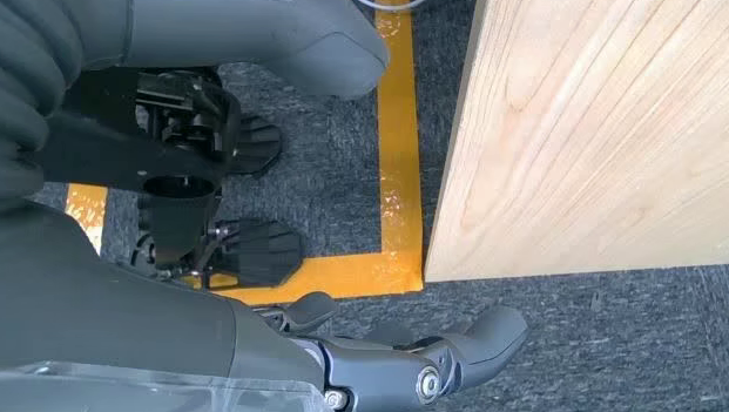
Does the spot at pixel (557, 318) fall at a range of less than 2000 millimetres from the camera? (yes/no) Yes
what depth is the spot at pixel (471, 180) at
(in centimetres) I'd estimate 38.1 centimetres.
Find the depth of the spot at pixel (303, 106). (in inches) Estimated at 33.9 inches.
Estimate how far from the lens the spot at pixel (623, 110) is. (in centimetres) Maybe 28.5 centimetres.
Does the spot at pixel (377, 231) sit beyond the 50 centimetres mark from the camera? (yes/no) Yes
